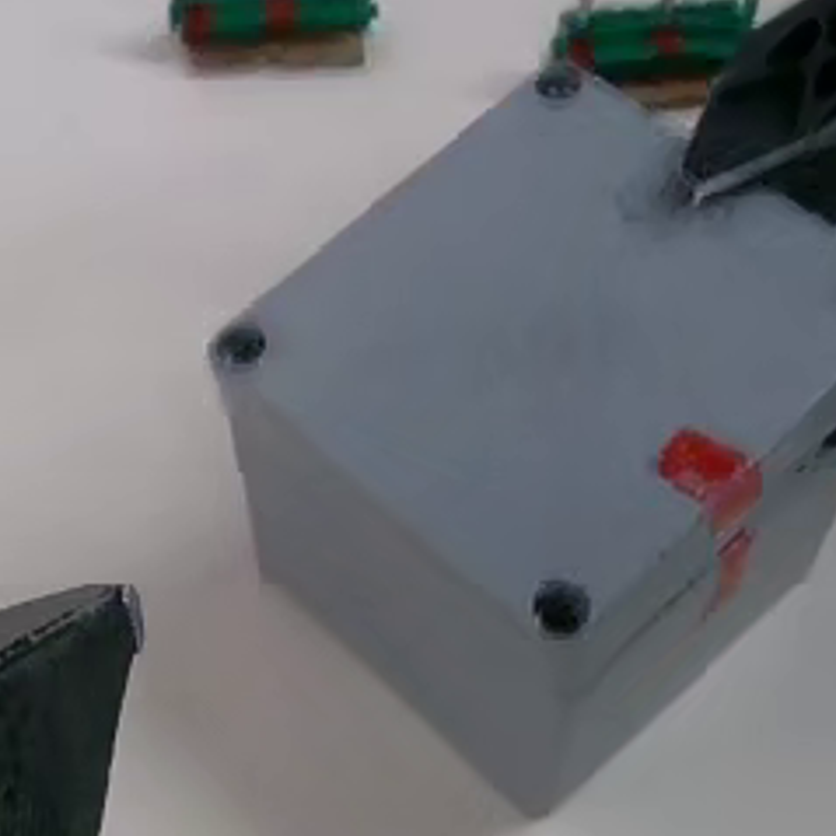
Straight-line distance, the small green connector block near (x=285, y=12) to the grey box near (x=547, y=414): 181 millimetres.
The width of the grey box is 99 millimetres.
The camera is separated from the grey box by 192 millimetres.
